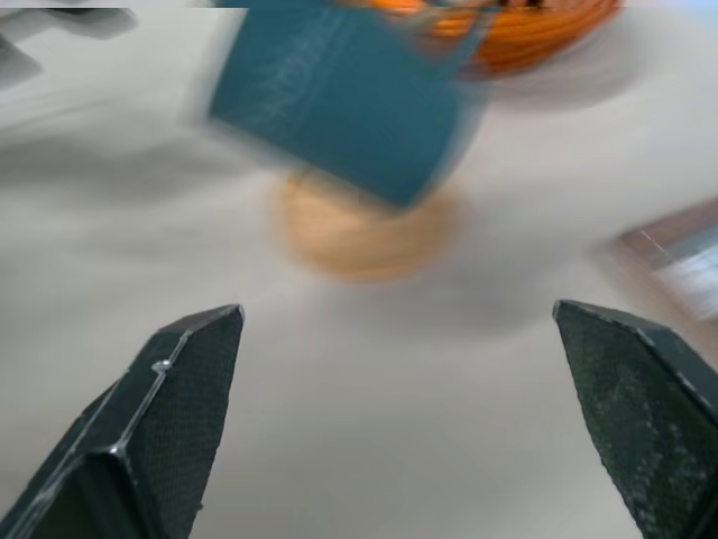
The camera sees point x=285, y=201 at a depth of 300 mm.
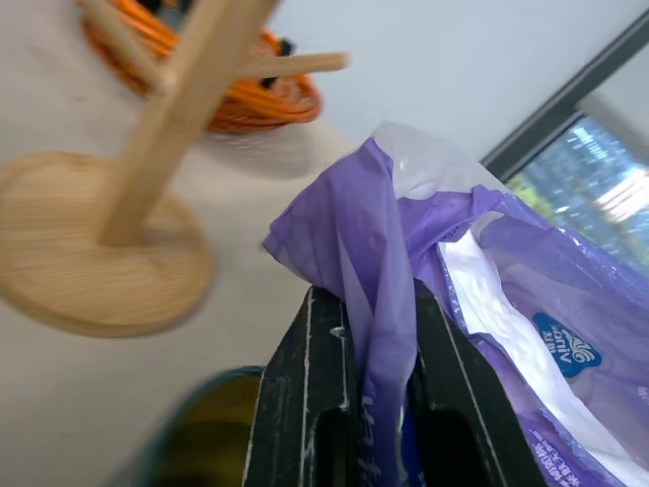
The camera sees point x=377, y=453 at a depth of 60 mm.
